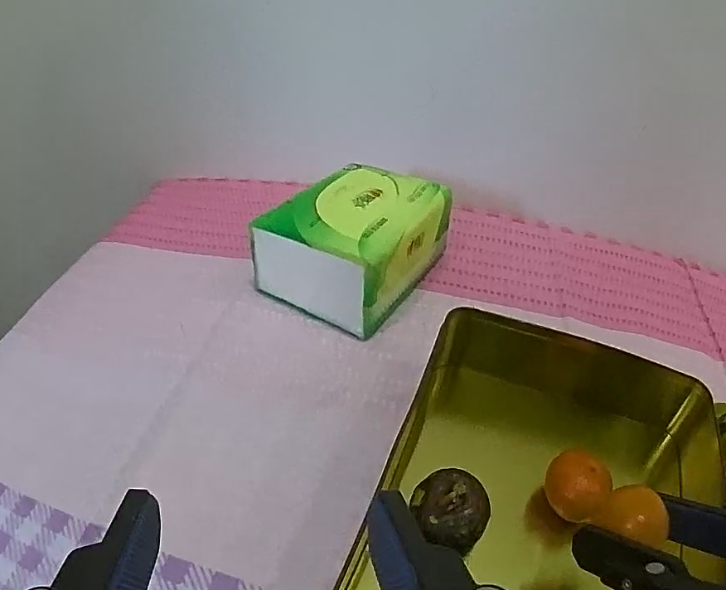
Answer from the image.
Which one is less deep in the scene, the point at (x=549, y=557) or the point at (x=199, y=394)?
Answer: The point at (x=549, y=557).
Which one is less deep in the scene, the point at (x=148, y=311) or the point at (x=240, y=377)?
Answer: The point at (x=240, y=377).
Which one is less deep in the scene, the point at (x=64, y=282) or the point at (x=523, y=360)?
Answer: The point at (x=523, y=360).
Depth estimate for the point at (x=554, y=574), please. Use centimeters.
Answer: 21.1 cm.
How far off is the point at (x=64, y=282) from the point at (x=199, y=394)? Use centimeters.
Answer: 19.1 cm.
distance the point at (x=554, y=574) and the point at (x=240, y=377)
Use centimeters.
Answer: 21.3 cm.
